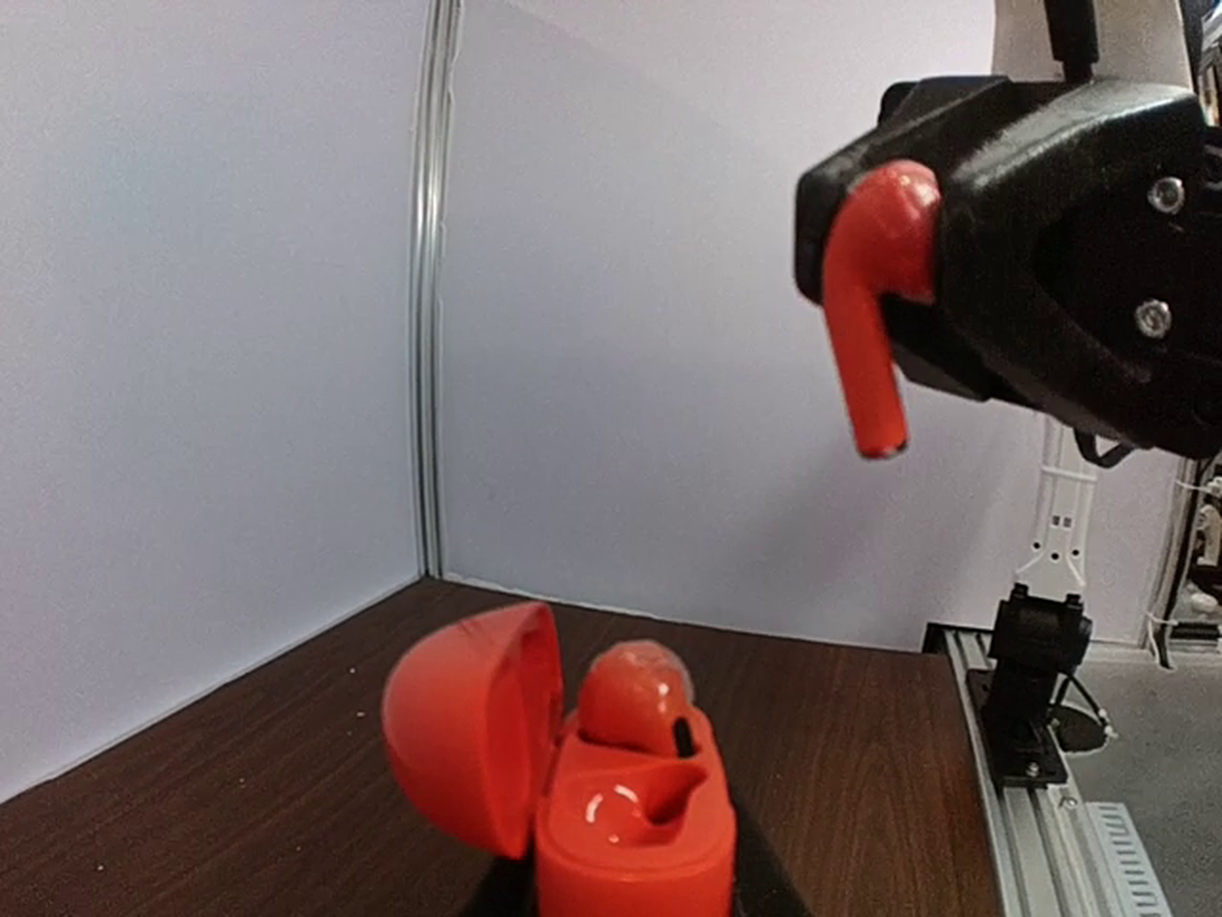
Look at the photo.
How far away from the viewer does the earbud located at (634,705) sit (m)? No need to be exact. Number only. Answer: 0.08
